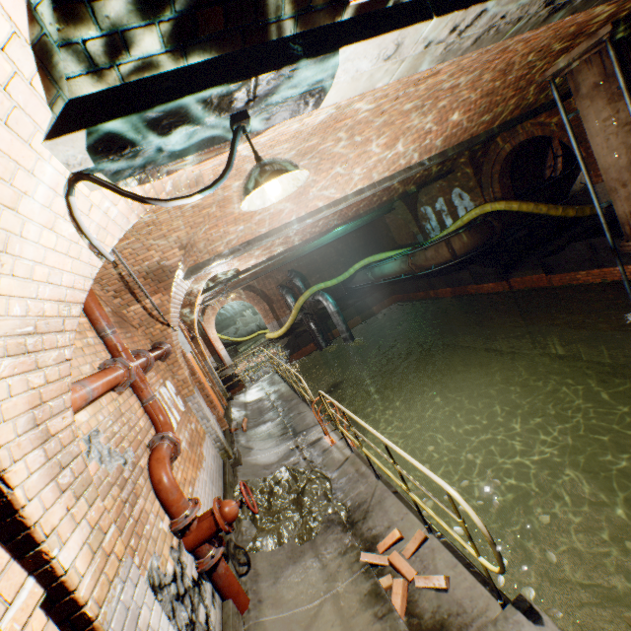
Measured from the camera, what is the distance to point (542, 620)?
7.45ft

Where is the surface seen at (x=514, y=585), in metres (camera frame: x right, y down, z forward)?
(4.47, 6.07, 7.11)

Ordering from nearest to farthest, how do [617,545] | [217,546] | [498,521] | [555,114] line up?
[217,546]
[617,545]
[498,521]
[555,114]

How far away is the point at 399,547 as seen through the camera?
11.9ft

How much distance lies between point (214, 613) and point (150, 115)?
4.03m

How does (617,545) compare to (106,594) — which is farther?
(617,545)

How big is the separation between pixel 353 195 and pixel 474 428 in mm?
10796

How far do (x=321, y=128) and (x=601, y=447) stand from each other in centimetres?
1173

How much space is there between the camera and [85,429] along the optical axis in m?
2.57

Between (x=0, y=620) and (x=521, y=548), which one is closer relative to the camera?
(x=0, y=620)

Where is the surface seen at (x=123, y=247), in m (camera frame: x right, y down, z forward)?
(-2.66, -0.94, 4.38)

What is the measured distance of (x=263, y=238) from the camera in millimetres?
6648

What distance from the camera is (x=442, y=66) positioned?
11.5 feet

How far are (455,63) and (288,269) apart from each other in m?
18.7

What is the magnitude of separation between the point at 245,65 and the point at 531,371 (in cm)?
1552

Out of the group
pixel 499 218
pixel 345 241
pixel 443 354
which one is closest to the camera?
pixel 499 218

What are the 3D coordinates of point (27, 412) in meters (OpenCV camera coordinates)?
(-1.40, 0.47, 1.53)

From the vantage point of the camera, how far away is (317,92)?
212cm

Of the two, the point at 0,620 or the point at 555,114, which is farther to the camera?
the point at 555,114

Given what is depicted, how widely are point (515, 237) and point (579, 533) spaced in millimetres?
11395

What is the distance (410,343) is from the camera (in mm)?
21922

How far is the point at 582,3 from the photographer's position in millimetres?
2904

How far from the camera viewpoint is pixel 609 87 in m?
6.34
